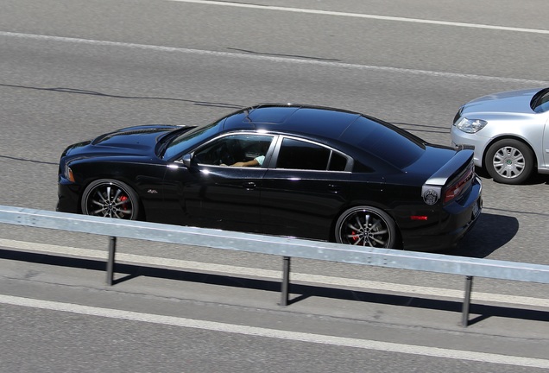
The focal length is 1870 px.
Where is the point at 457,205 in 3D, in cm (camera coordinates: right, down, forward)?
(182, 18, 1853)

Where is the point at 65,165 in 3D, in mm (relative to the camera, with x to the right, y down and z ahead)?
(-2243, -227, 20047)

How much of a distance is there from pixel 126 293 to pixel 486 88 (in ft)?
46.9

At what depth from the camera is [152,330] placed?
15.1 metres

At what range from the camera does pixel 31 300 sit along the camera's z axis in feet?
52.7

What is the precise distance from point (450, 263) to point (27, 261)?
462 cm

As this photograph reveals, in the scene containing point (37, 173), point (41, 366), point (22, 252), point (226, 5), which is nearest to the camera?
point (41, 366)

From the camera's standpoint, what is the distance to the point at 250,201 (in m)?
18.8

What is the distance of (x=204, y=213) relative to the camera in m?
19.2

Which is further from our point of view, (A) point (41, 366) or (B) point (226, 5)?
(B) point (226, 5)

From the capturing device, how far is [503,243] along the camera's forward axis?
1978 centimetres

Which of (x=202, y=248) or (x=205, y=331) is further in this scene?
(x=202, y=248)

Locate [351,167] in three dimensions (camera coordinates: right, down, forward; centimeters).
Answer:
(76, -19, 1852)

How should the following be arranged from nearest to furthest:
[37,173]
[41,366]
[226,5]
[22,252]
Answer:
1. [41,366]
2. [22,252]
3. [37,173]
4. [226,5]

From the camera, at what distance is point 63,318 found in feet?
50.6

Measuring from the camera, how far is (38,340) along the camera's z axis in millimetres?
14680

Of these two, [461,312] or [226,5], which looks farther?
[226,5]

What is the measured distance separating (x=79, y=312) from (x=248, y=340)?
64.4 inches

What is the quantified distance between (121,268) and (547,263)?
4309 mm

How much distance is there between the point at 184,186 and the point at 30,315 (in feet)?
13.1

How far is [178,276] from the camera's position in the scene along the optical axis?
57.1 ft

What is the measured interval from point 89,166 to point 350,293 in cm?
394

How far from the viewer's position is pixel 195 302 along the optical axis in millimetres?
16234
